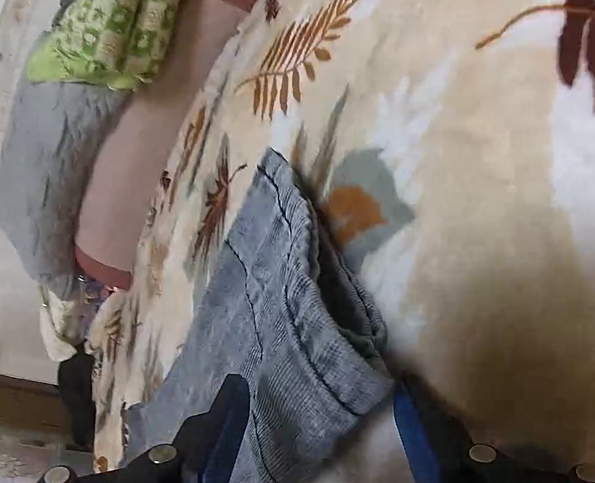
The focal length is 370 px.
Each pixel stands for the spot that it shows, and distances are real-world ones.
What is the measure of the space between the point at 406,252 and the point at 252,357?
96 millimetres

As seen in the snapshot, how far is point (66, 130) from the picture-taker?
1.968ft

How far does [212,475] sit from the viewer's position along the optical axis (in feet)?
0.234

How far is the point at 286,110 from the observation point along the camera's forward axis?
0.888ft

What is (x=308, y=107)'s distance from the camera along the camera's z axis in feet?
0.776

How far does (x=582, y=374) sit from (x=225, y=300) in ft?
0.638

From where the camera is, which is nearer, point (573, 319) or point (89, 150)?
point (573, 319)

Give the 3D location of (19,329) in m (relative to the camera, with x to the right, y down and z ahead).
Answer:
(-1.160, 0.318, 1.184)

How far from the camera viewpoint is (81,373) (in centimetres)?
94.7

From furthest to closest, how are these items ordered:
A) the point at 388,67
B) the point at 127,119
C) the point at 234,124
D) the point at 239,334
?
1. the point at 127,119
2. the point at 234,124
3. the point at 239,334
4. the point at 388,67

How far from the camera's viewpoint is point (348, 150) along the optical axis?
0.587 ft

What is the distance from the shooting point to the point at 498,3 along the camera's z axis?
0.113 meters

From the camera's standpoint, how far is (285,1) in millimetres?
367

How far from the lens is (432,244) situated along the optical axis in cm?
11.8

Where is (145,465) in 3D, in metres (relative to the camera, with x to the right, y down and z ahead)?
(-0.035, 0.049, 0.067)

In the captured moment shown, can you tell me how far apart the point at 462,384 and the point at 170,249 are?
1.422 ft

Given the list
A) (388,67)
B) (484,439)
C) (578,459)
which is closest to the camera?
(578,459)

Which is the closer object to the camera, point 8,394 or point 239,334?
point 239,334

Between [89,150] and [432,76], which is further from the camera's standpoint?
[89,150]

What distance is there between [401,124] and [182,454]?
14.3 centimetres

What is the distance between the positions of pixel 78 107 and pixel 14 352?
130.3 cm

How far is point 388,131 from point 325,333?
0.091 meters

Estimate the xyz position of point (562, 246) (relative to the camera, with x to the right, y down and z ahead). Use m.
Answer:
(0.069, -0.001, 0.079)
